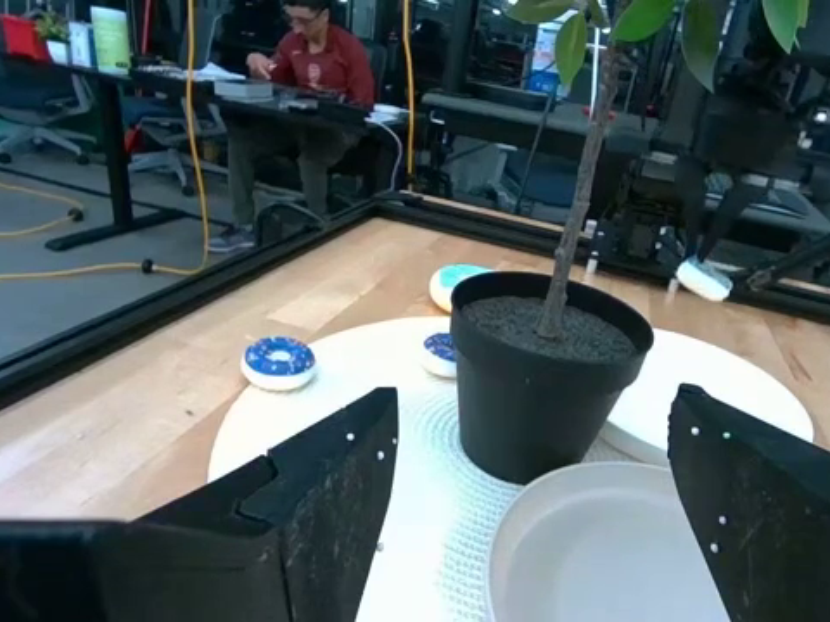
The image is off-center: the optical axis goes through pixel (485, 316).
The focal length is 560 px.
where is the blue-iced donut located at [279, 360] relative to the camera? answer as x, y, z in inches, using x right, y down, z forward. -5.6, 1.2, 15.3
